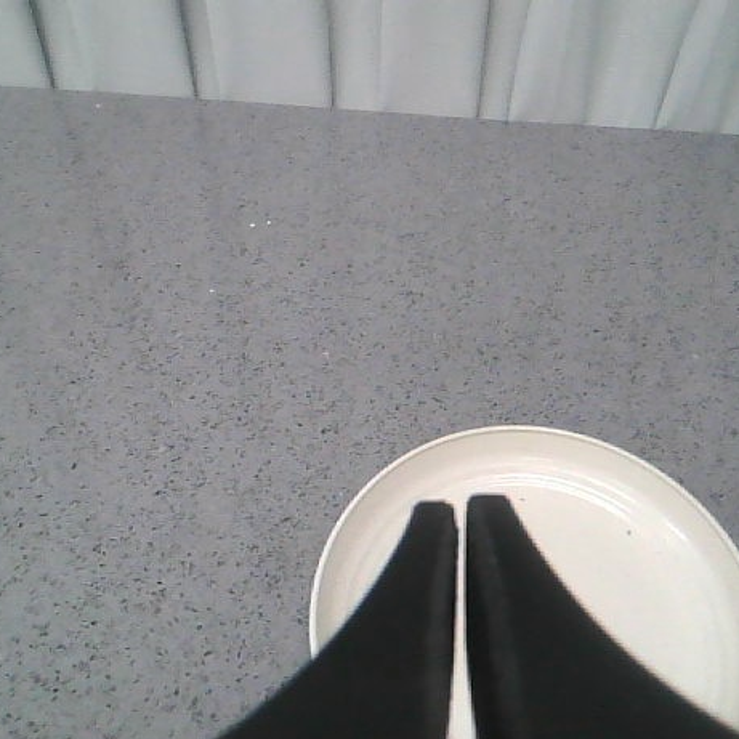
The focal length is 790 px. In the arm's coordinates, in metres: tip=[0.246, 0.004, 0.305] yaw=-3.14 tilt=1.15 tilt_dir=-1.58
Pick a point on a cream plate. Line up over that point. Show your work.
Cream plate: at (634, 545)
Going straight down, the gripper lands at: (441, 686)
Gap right in the picture ≈ 0.100 m
Gap up in the picture ≈ 0.136 m
Picture right, in the arm's axes = (cos(yaw), sin(yaw)) = (cos(-3.14), sin(-3.14)) = (-1.000, -0.002)
Picture up, in the arm's axes = (-sin(yaw), cos(yaw)) = (0.002, -1.000)
Move = gap right × picture right + gap up × picture up = 0.100 × (-1.000, -0.002) + 0.136 × (0.002, -1.000) = (-0.100, -0.136) m
New position = tip + move = (0.246, 0.004) + (-0.100, -0.136) = (0.146, -0.132) m
Distance to move = √((-0.100)² + (-0.136)²) = 0.169 m
Lined up before the move (within 0.02 m)? 0.169 ≥ 0.02, so no
